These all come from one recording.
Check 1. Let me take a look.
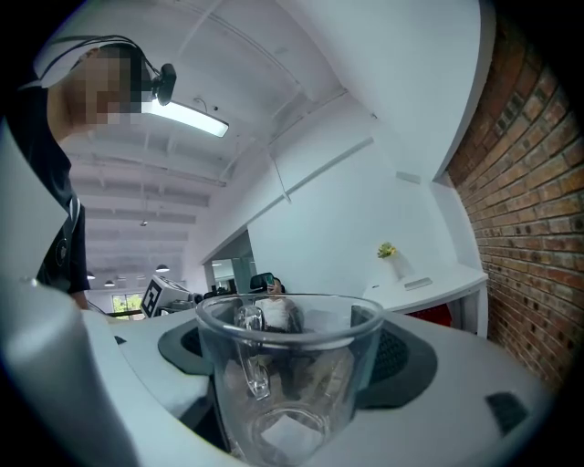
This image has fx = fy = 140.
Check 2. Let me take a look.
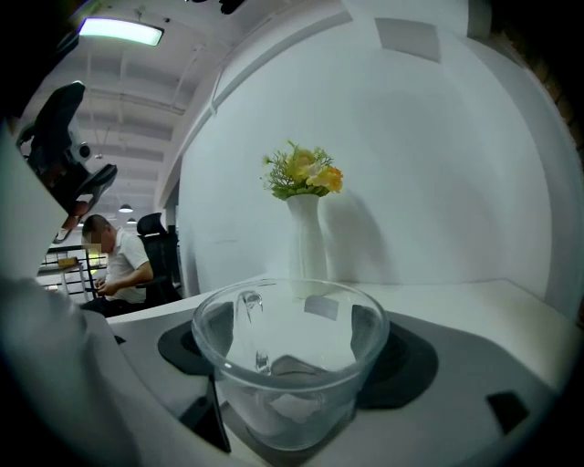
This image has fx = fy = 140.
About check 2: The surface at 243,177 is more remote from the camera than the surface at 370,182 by 0.3 metres.
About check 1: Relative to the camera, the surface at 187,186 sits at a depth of 2.8 metres.
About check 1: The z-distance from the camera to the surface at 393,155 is 0.9 metres.
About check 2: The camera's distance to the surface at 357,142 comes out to 0.3 metres.
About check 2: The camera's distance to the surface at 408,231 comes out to 0.3 metres.
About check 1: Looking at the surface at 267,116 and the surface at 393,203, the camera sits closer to the surface at 393,203.
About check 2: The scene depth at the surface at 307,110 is 0.4 metres.
